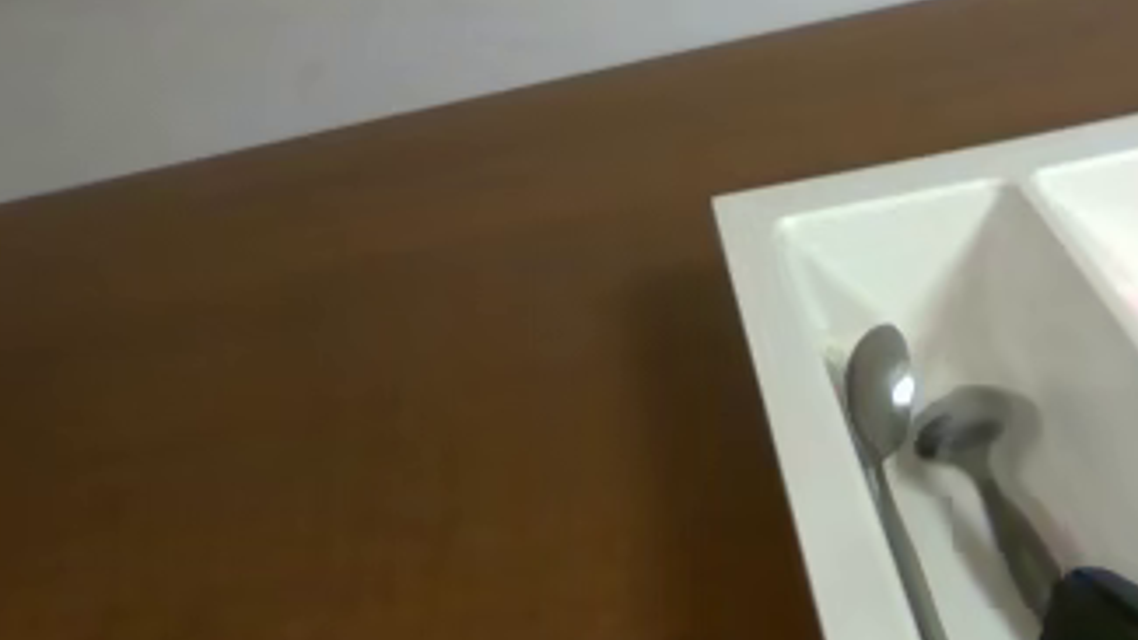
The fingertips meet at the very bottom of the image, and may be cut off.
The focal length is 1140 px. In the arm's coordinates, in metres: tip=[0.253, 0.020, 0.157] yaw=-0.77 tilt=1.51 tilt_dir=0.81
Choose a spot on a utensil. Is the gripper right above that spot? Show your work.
Utensil: at (880, 375)
Where the gripper would land: below the image
Gap right in the image ≈ 0.077 m
Gap up in the image ≈ 0.197 m
Image right, in the arm's axes = (cos(yaw), sin(yaw)) = (cos(-0.77), sin(-0.77)) = (0.718, -0.696)
Image up, in the arm's axes = (-sin(yaw), cos(yaw)) = (0.696, 0.718)
Move = gap right × image right + gap up × image up = 0.077 × (0.718, -0.696) + 0.197 × (0.696, 0.718) = (0.192, 0.088) m
Target = tip + move = (0.253, 0.020) + (0.192, 0.088) = (0.445, 0.108) m
Distance to move = √(0.192² + 0.088²) = 0.211 m
Lined up (within 0.02 m)? 0.211 ≥ 0.02, so no
